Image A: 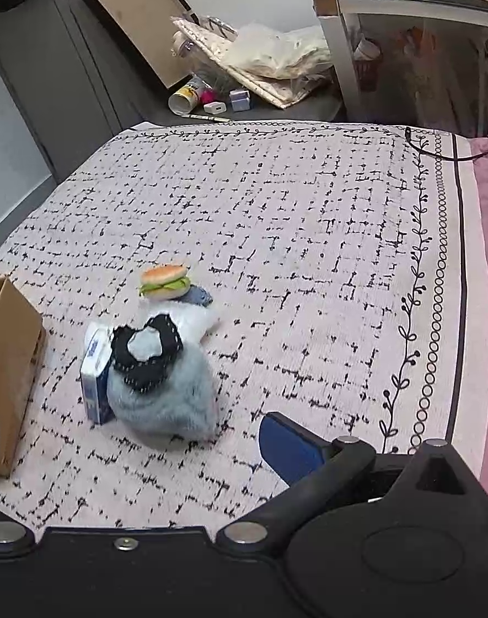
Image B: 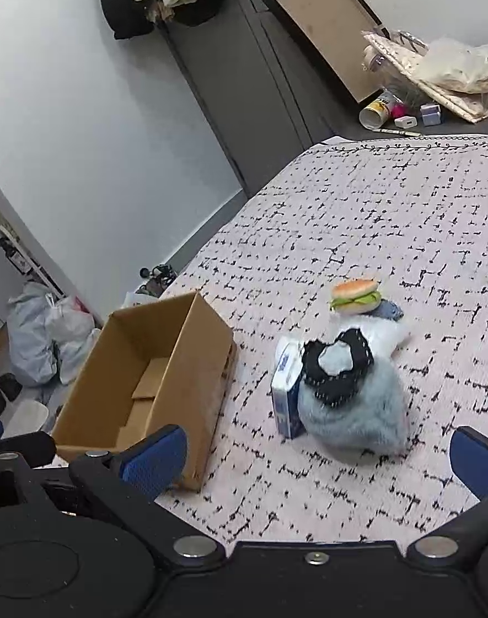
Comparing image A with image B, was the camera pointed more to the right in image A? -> yes
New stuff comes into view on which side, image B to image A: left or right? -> right
